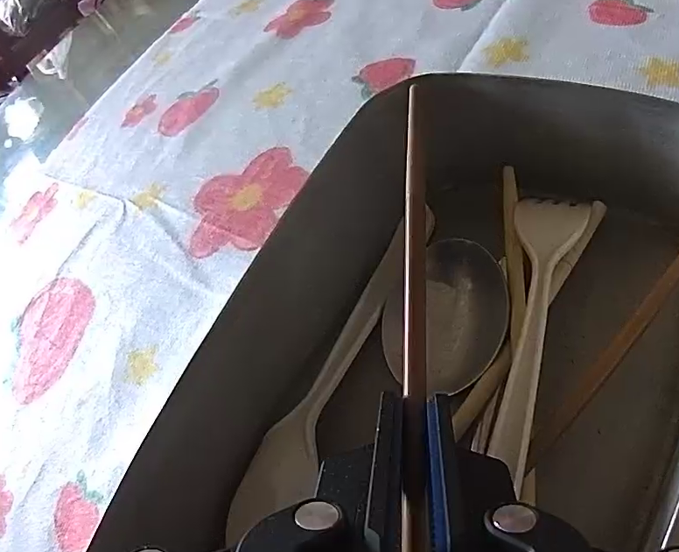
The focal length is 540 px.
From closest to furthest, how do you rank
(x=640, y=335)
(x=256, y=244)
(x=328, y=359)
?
1. (x=640, y=335)
2. (x=328, y=359)
3. (x=256, y=244)

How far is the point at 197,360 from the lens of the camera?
0.459 feet

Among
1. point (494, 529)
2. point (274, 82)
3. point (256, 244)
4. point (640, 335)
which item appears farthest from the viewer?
point (274, 82)

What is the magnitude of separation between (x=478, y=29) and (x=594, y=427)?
0.226 meters

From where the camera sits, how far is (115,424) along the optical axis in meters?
0.213

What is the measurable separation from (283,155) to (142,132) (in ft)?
0.476

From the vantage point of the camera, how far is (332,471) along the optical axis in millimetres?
94

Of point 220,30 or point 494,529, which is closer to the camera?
point 494,529

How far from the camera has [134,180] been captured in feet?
1.041

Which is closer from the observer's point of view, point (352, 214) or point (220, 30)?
point (352, 214)

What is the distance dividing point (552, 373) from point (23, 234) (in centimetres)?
36.6

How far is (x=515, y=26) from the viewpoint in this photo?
0.858 ft

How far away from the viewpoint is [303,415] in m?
0.162

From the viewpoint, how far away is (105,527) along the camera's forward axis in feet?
0.398

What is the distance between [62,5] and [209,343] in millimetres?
1773

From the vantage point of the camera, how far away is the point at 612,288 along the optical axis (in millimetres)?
159

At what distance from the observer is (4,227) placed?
1.236 feet

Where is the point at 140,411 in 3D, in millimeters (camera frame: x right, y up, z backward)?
(-85, -56, -211)

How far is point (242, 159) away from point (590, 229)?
187 mm

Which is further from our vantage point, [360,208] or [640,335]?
[360,208]

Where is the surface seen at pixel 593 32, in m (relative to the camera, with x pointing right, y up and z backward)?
(0.128, 0.128, -0.237)

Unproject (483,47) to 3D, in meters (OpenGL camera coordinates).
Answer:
(0.073, 0.121, -0.260)

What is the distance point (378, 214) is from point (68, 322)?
0.184 m
